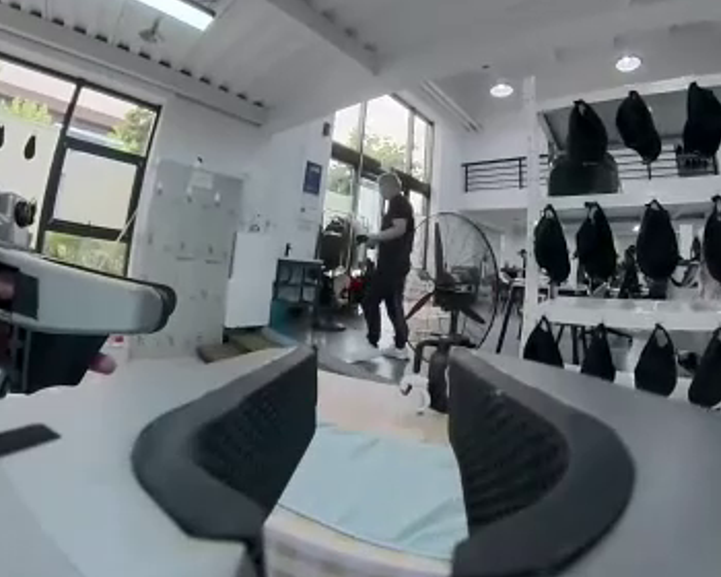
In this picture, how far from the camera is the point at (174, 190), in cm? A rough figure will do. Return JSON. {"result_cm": 266}
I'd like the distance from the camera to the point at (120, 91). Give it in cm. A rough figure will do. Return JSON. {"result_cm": 251}
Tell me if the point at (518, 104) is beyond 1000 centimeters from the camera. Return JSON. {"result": false}
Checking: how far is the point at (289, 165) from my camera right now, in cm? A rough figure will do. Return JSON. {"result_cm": 397}
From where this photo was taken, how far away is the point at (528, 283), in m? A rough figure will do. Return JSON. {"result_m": 1.14}
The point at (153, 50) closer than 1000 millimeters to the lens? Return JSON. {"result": false}
